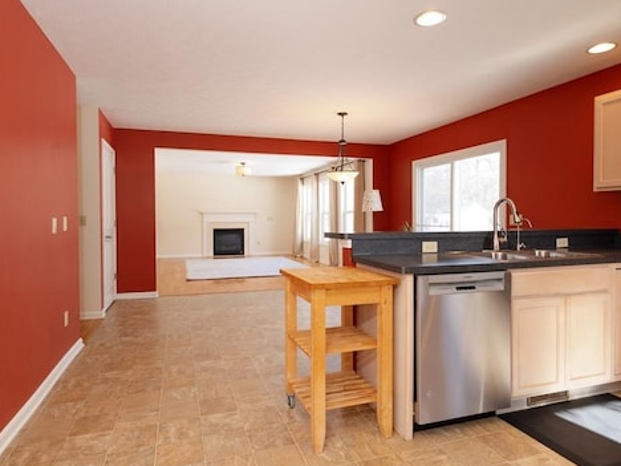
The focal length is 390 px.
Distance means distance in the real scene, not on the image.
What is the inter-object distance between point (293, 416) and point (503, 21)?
116 inches

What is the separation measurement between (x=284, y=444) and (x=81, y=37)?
310cm

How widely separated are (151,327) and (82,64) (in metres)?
2.65

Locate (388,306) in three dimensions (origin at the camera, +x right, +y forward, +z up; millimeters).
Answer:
(419, 2140, -394)

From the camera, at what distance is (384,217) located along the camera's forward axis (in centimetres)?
730

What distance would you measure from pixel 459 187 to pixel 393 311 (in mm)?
3919

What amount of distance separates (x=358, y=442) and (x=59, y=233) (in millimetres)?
2671

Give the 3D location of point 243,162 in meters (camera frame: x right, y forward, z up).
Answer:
(-1.50, 8.79, 1.58)

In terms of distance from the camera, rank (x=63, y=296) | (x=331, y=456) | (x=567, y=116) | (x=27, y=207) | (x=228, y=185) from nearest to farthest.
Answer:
(x=331, y=456) → (x=27, y=207) → (x=63, y=296) → (x=567, y=116) → (x=228, y=185)

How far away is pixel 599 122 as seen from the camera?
3217 millimetres

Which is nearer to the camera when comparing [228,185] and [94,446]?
[94,446]

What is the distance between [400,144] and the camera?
22.8 feet

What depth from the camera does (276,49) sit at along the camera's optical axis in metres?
3.12

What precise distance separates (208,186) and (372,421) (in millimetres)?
10428

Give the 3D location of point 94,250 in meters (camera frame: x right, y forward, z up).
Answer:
(-2.51, 4.59, -0.20)

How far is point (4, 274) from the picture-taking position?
2.13 meters

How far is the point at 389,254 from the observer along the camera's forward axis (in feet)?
8.78

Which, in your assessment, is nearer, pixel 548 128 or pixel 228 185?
pixel 548 128

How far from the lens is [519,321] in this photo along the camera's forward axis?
2.35m

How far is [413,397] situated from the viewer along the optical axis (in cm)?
213

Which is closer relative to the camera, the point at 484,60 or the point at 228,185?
the point at 484,60

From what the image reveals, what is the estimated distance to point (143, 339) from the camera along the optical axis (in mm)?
3866

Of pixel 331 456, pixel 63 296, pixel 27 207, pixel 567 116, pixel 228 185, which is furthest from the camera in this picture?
pixel 228 185
